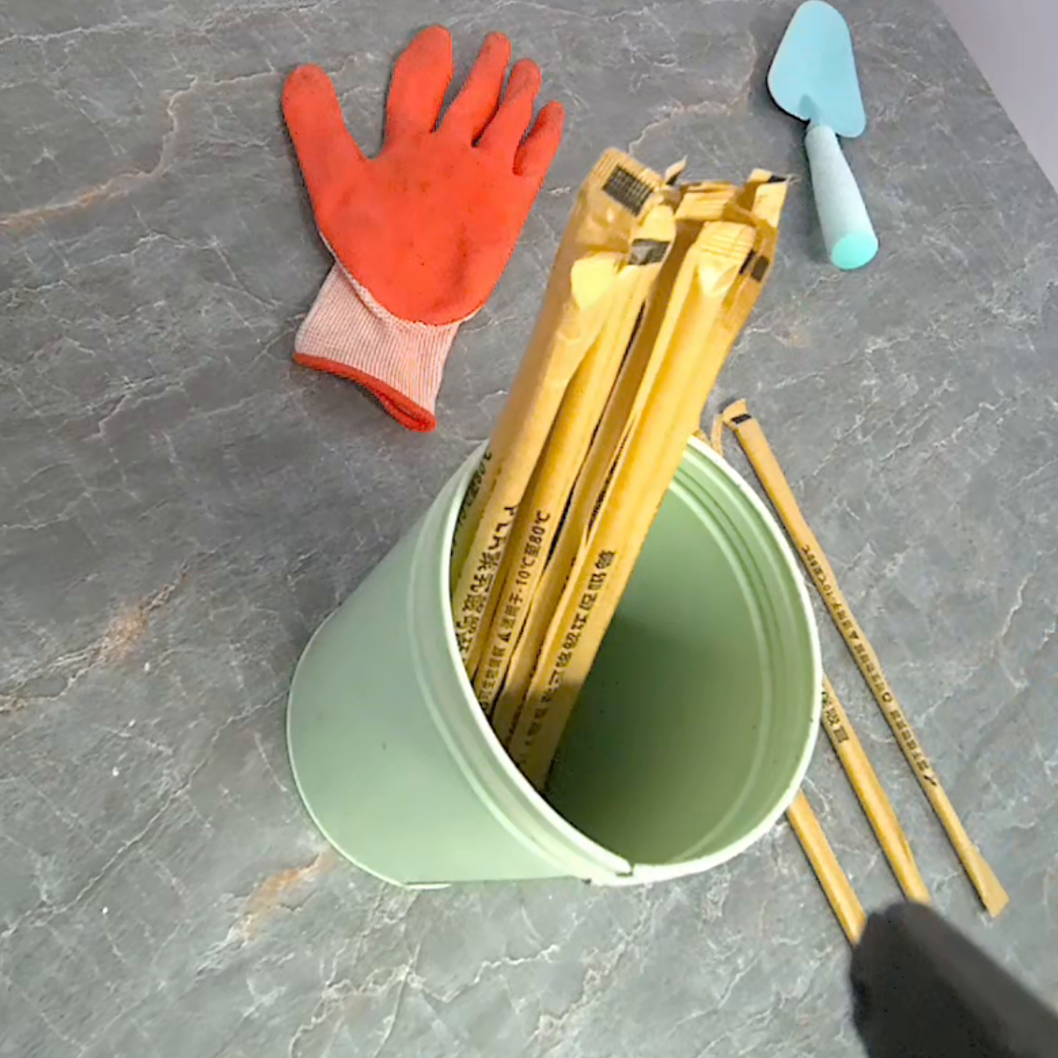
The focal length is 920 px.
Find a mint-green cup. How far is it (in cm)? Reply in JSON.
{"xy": [700, 705], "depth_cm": 24.0}
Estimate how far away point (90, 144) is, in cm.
40.7
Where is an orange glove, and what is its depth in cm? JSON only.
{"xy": [418, 212], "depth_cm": 43.7}
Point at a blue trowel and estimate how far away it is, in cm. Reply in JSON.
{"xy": [816, 60], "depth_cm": 59.6}
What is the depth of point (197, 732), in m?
0.323
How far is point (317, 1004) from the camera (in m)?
0.302
